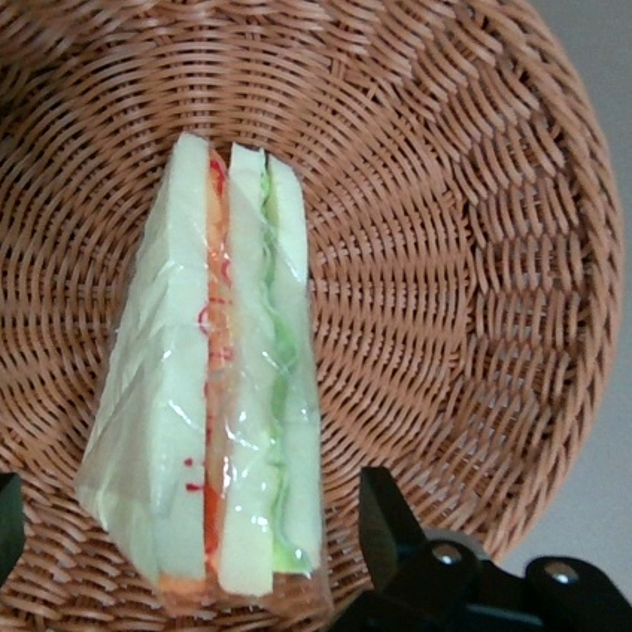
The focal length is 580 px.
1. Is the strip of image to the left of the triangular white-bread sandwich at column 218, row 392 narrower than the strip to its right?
Yes
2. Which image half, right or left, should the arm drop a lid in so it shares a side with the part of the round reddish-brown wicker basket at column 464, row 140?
Right
